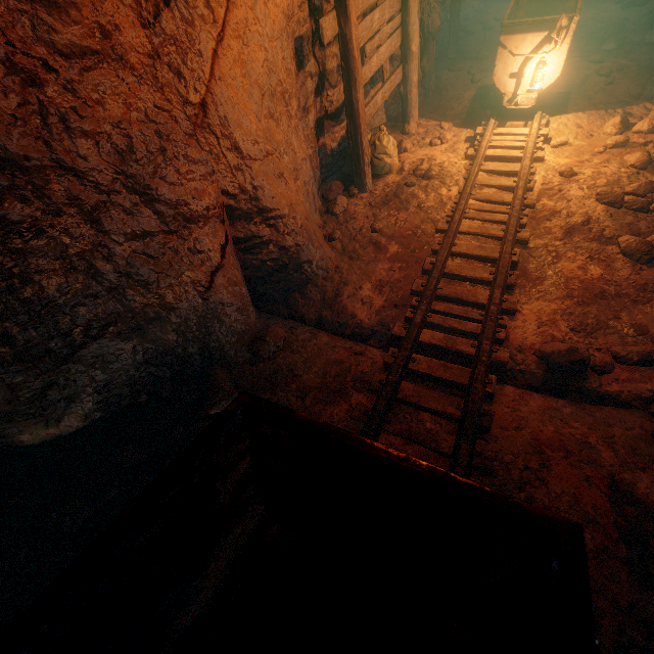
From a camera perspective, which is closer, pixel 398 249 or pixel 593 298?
pixel 593 298

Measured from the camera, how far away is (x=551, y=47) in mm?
4984

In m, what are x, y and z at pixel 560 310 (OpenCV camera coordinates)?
(2.57, -0.19, 3.60)

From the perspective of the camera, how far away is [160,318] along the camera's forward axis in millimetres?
3100

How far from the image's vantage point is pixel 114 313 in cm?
287

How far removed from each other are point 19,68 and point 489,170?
564cm

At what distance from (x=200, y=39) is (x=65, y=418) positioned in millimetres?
3410

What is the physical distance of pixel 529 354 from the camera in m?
3.41

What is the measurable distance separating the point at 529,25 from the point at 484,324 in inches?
192

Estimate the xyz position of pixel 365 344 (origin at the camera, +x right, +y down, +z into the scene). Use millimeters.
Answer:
(470, 219, 4008)

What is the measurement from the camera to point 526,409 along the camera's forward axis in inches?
116

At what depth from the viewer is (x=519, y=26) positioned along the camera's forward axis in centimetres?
495

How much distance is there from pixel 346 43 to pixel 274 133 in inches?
62.4

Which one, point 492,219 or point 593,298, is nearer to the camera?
point 593,298

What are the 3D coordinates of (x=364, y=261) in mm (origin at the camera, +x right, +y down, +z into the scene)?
(532, -939, 4660)

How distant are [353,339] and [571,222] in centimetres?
330

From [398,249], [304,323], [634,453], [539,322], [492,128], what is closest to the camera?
[634,453]

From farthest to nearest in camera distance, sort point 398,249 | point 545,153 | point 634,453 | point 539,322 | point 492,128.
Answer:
point 492,128 > point 545,153 > point 398,249 > point 539,322 > point 634,453

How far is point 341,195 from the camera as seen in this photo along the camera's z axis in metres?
5.49

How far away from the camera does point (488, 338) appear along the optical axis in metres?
3.30

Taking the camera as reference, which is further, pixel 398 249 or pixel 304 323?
pixel 398 249

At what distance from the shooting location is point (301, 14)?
3.99 m

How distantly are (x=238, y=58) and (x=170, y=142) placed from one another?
1197 mm
